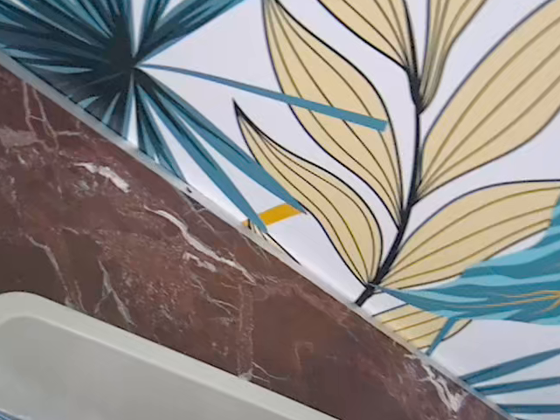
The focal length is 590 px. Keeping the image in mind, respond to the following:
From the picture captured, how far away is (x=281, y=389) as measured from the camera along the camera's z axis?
0.555 m

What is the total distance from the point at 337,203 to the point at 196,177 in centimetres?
13.9

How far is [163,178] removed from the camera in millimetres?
600

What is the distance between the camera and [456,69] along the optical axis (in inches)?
22.09

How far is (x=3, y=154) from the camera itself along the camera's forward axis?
462 millimetres

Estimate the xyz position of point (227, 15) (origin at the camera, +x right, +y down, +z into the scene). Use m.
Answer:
(-0.048, -0.146, 0.529)

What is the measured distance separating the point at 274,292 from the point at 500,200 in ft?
0.673

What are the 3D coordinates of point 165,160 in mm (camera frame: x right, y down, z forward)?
(-115, -48, 615)

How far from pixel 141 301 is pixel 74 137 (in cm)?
15.7

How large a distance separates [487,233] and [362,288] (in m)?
0.124

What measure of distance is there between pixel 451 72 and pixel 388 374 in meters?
0.283

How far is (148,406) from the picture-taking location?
0.320m

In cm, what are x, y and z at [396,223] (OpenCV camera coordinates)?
(10.4, 1.8, 65.9)

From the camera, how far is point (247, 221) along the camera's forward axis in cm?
66.1

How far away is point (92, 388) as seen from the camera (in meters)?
0.302

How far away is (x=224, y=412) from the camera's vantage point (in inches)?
12.74

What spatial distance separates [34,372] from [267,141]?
0.361 meters

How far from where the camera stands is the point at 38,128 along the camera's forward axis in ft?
1.644
